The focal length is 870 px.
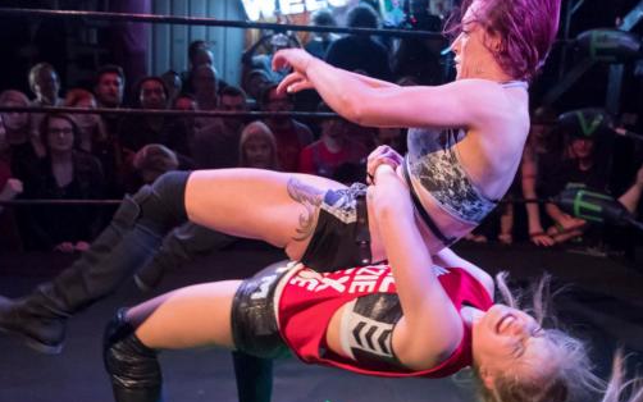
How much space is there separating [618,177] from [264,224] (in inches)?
87.3

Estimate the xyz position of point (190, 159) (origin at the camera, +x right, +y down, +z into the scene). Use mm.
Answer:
(-560, -177, 3800)

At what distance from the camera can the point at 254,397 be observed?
6.27ft

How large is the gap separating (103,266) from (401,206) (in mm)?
670

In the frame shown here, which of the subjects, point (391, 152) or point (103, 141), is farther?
point (103, 141)

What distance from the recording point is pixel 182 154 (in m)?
3.93

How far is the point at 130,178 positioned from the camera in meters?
3.63

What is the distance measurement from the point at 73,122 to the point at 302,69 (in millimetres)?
2222

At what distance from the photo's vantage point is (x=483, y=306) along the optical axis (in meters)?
1.60

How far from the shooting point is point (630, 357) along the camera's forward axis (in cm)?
257

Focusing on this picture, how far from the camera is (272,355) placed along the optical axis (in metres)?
1.67

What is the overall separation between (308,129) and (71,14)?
68.7 inches

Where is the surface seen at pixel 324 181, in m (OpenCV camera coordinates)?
(0.01, -0.04, 1.76)

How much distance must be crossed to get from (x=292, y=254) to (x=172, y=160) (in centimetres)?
145

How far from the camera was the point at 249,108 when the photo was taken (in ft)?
14.8

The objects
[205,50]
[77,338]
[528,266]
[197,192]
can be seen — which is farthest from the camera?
[205,50]

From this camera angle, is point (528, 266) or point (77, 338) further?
point (528, 266)

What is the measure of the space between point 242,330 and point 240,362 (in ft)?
1.05

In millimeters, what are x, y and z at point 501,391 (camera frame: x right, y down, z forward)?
(294, 311, 1405)

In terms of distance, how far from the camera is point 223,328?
63.8 inches

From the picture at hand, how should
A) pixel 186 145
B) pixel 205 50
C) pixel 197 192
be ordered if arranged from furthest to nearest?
pixel 205 50 → pixel 186 145 → pixel 197 192

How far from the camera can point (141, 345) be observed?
1.70 meters

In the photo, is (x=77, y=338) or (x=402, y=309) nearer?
(x=402, y=309)
